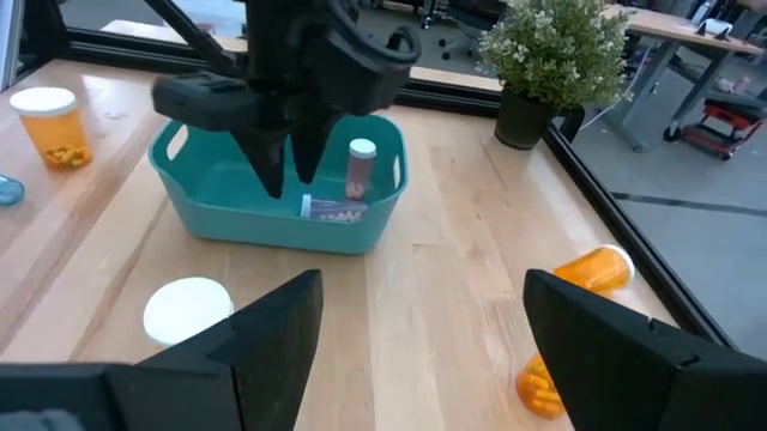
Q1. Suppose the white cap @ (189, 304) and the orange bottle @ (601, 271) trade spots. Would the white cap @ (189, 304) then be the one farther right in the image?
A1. yes

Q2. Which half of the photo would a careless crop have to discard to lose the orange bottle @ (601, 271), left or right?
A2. right

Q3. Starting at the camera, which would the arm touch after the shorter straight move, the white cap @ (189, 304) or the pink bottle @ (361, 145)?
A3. the white cap

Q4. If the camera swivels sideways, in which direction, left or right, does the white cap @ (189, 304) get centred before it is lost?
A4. left

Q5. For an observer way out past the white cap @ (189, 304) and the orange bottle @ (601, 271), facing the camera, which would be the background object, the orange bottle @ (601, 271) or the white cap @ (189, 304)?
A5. the white cap

